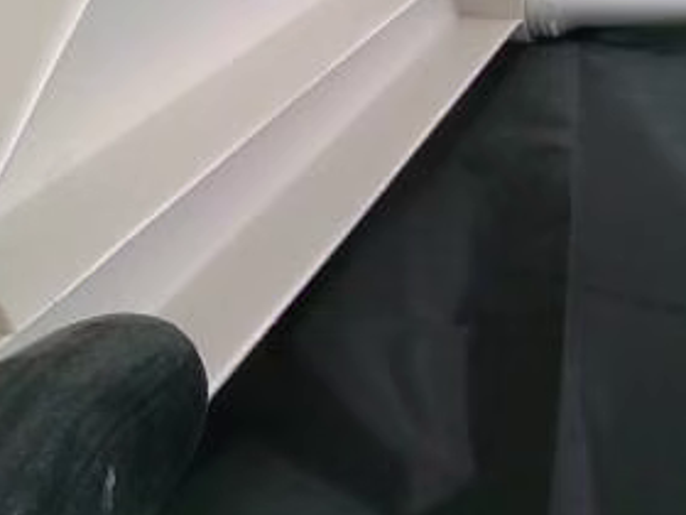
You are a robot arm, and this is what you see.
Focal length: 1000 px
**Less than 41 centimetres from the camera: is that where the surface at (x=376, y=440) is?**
yes

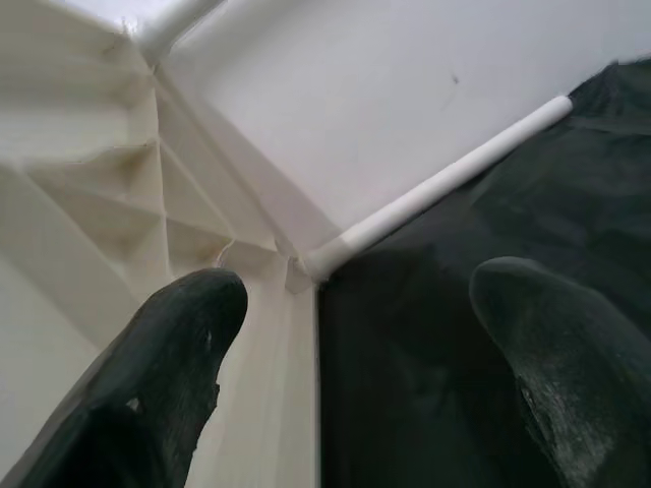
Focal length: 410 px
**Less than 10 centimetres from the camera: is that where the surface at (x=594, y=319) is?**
yes

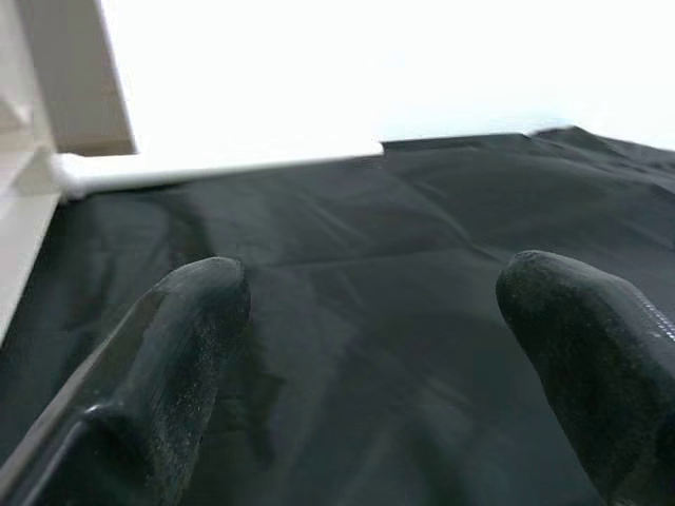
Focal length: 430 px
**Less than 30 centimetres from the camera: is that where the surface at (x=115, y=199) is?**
no

